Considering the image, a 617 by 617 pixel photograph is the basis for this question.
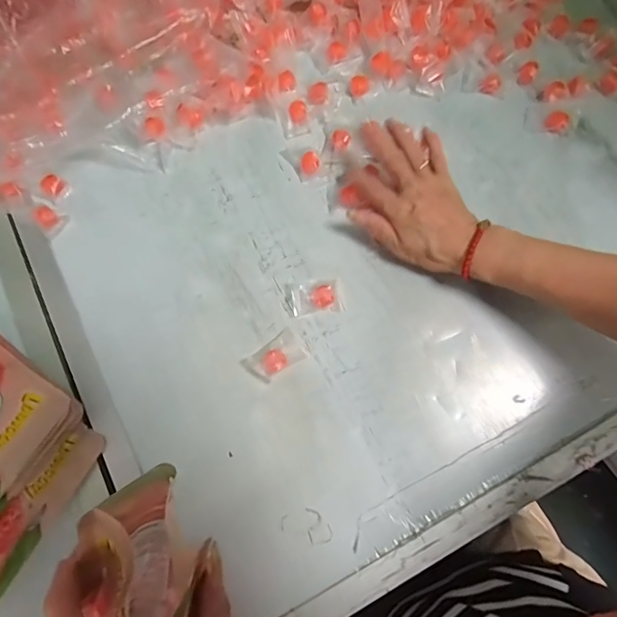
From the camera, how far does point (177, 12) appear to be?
42.1 cm

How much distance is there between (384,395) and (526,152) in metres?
0.300

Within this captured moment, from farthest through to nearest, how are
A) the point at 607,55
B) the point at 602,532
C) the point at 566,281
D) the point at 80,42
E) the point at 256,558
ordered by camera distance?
the point at 602,532
the point at 607,55
the point at 80,42
the point at 256,558
the point at 566,281

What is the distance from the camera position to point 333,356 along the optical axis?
0.399 meters

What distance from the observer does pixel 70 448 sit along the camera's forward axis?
0.388 metres

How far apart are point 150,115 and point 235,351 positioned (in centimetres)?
26.4

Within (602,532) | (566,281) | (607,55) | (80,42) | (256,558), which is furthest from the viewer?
(602,532)

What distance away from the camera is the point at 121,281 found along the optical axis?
42.2 centimetres

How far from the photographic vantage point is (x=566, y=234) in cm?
41.9

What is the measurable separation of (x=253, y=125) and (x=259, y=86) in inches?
1.57

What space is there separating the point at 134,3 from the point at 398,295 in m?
0.378

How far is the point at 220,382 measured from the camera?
399 millimetres

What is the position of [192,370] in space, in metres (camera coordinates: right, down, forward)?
(-0.109, 0.058, 0.404)

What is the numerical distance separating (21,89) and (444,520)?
1.822ft

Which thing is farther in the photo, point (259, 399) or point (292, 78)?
point (292, 78)

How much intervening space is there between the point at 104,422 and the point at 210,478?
0.365 ft

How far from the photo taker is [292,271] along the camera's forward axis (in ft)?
1.379

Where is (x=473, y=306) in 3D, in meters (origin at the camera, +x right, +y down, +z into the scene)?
(0.156, -0.002, 0.400)

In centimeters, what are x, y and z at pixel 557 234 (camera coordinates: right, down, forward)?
(25.1, -7.5, 42.0)

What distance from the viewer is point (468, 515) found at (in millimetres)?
363

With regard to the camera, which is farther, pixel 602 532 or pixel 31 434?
pixel 602 532

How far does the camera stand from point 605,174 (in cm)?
43.6
